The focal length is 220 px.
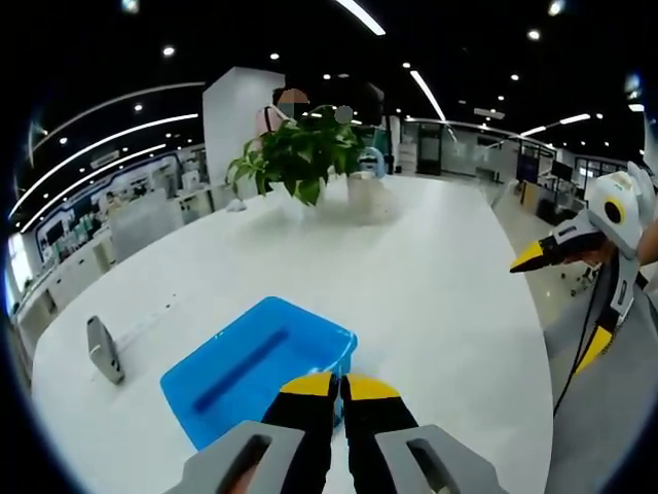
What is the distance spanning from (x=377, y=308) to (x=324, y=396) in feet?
0.738

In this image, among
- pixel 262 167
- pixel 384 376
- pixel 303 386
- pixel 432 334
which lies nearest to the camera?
pixel 303 386

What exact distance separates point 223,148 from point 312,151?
3.075 m

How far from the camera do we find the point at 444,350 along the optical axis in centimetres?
22.0

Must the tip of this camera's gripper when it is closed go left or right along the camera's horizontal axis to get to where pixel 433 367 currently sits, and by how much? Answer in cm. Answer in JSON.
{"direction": "right", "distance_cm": 9.8}

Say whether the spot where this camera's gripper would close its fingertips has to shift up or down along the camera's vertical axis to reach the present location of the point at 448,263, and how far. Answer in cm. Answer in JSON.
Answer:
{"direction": "up", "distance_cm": 6.3}

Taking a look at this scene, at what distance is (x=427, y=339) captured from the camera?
0.240 m

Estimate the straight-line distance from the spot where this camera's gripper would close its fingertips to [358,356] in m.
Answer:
0.122

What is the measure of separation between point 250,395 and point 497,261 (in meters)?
0.495

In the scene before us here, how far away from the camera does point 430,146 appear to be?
4.828 m

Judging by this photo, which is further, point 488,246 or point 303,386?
point 488,246

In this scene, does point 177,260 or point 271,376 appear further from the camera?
point 177,260

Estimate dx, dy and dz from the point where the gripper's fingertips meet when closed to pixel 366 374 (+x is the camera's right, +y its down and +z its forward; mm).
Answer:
(24, 54, 92)

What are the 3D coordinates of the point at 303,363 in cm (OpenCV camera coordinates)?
(-4.1, 10.8, 22.1)

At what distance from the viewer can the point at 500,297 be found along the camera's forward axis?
0.931 feet

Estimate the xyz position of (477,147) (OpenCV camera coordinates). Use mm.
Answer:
(3646, -3160, 4277)

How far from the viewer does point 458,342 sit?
22.7 centimetres

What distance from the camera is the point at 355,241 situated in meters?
0.488

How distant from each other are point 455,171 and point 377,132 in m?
4.628

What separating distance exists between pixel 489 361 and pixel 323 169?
53.4 cm

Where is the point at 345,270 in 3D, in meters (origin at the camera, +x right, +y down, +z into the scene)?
(0.010, 0.007, 0.384)

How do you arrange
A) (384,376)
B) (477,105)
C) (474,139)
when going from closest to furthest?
(384,376), (477,105), (474,139)

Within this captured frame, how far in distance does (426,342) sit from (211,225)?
2.577 ft

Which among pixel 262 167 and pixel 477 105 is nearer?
pixel 262 167

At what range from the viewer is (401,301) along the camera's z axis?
30.5 centimetres

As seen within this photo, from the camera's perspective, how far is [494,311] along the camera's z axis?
261 mm

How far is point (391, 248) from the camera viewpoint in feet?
1.466
